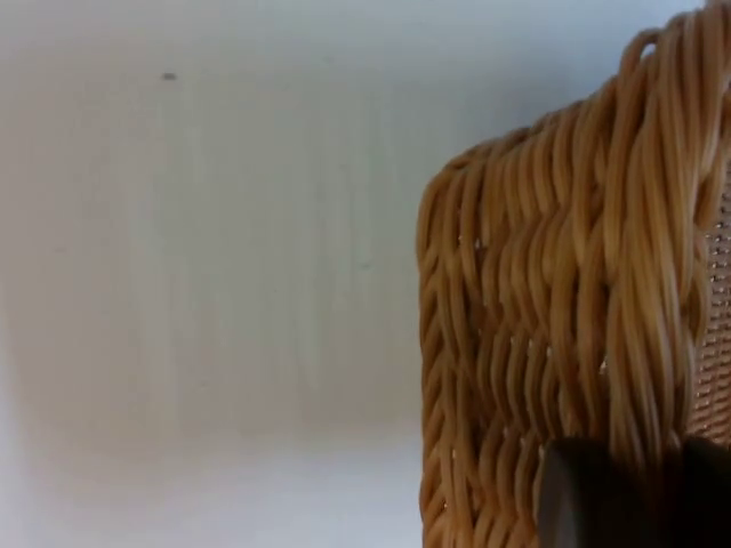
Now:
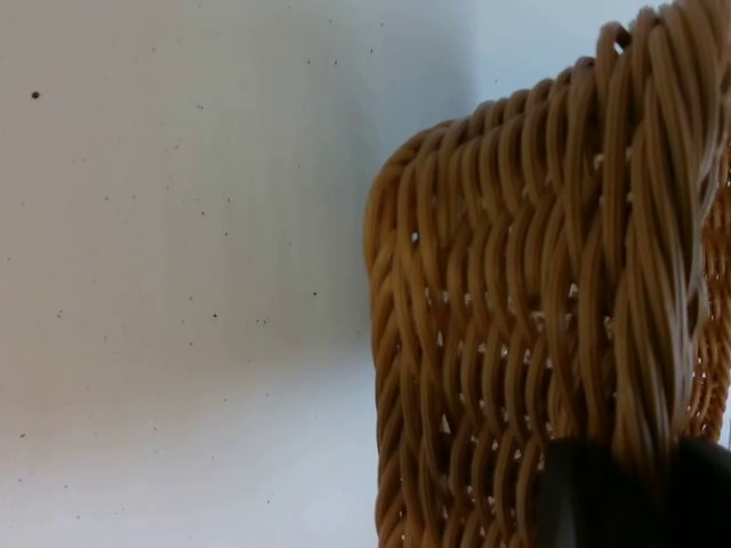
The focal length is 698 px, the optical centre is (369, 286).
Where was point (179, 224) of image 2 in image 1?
[330, 183]
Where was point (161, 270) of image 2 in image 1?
[316, 228]
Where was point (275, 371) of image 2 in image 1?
hidden
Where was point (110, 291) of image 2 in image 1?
[270, 253]
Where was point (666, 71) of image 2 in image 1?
moved
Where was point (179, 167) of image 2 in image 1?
[325, 127]
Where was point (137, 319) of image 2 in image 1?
[298, 276]
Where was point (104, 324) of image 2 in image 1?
[268, 284]
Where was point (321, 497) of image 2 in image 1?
hidden
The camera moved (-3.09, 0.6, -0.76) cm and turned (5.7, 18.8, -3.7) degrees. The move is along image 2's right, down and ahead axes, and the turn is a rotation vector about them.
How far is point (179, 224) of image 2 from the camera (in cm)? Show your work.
Match in image 1: (330, 183)
Lens distortion: small
Corrected for the turn = (330, 183) rotated by (-5.7, -18.8, 3.7) degrees = (94, 238)
Disparity in x = 94 − 179 = -85 px
Pixels from centre = 94 − 369 = -275 px
Depth = (focal length × move right − pixels from centre × move ahead) ÷ disparity = (698 × (-3.09) − (-275) × (-0.76)) ÷ (-85) = (-2156.82 − 209) ÷ (-85) = -2365.82 ÷ (-85) = 27.8 cm
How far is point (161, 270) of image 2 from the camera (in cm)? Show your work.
Match in image 1: (316, 228)
Lens distortion: small
Corrected for the turn = (316, 228) rotated by (-5.7, -18.8, 3.7) degrees = (73, 285)
Disparity in x = 73 − 161 = -88 px
Pixels from centre = 73 − 369 = -296 px
Depth = (focal length × move right − pixels from centre × move ahead) ÷ disparity = (698 × (-3.09) − (-296) × (-0.76)) ÷ (-88) = (-2156.82 − 224.96) ÷ (-88) = -2381.78 ÷ (-88) = 27.1 cm
